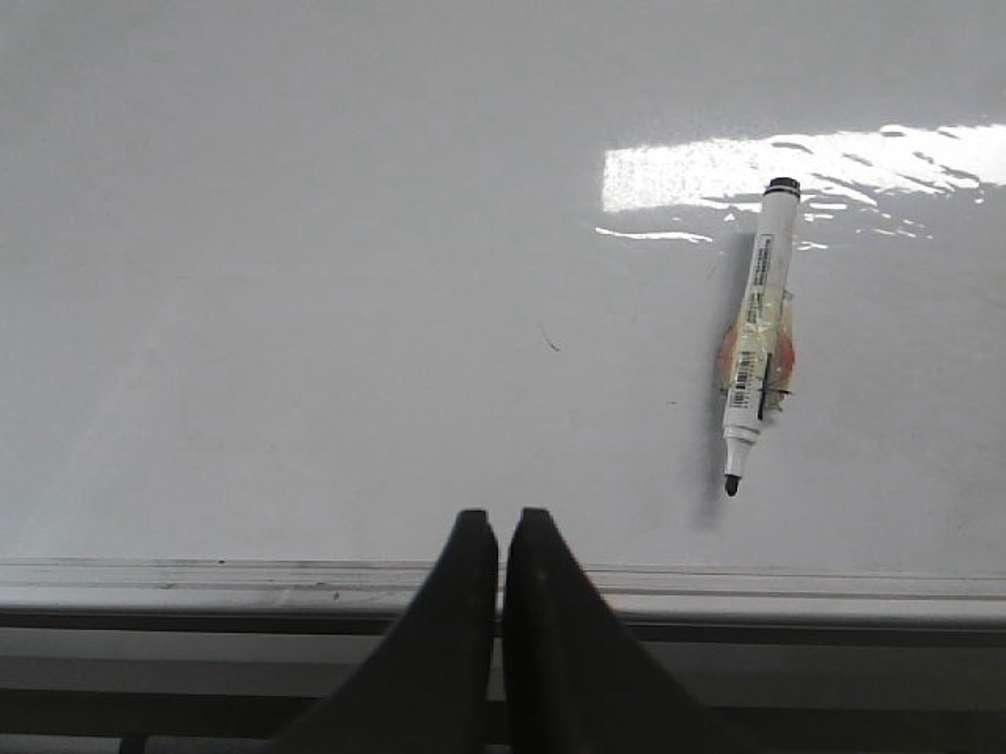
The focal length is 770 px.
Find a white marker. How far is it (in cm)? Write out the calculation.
Location: (760, 318)
Edge pixels: (729, 493), (784, 177)
Apparent span = √((784 - 729)² + (493 - 177)²) = 321 px
Actual span ≈ 14.2 cm
Depth = focal length × actual span / apparent span = 770 × 14.2 / 321 = 34.1 cm
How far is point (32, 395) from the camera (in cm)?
33.4
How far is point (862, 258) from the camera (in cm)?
35.2
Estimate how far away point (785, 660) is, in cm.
31.3
